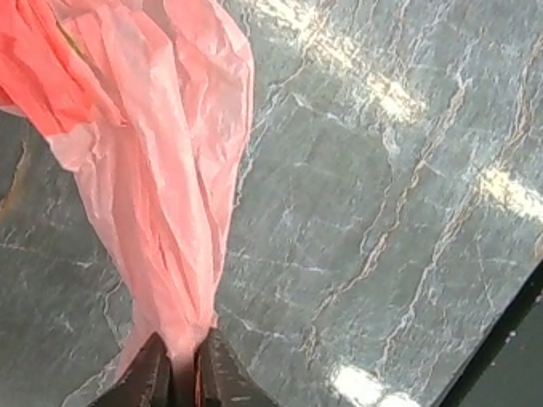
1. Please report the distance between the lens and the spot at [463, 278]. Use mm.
approx. 245 mm
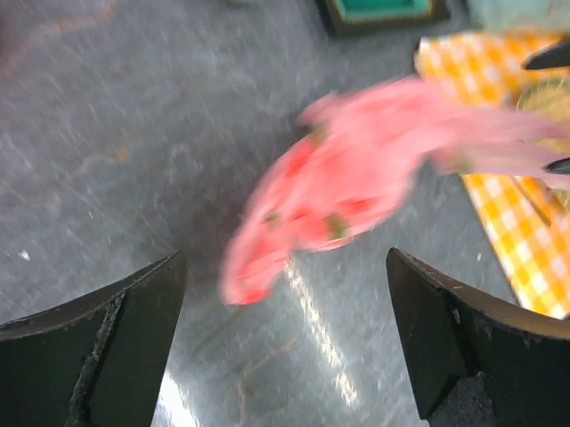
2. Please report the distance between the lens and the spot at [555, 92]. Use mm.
approx. 558 mm
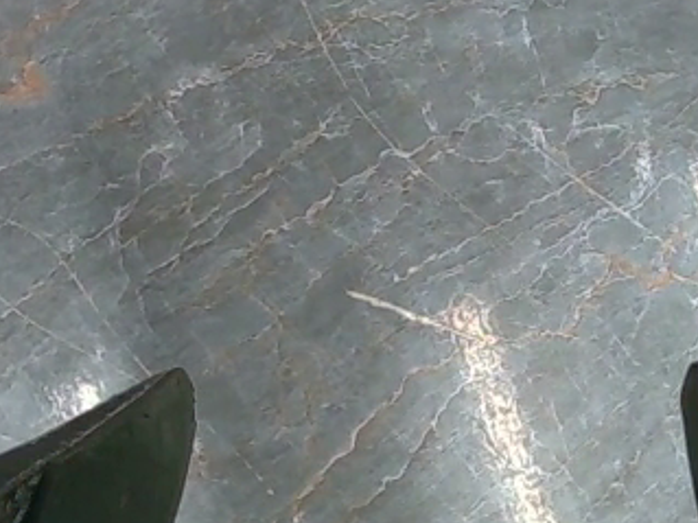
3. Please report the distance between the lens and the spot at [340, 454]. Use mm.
approx. 327 mm
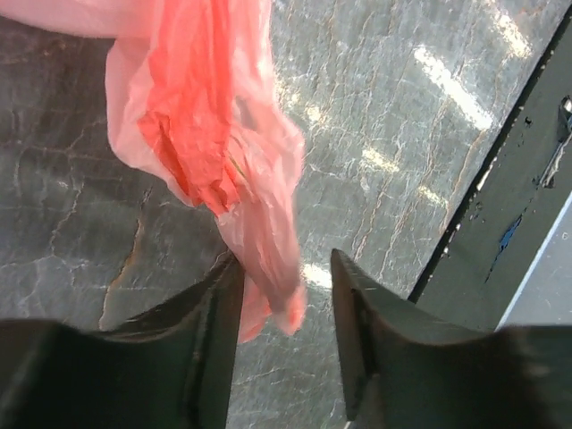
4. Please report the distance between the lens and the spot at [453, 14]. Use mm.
approx. 195 mm
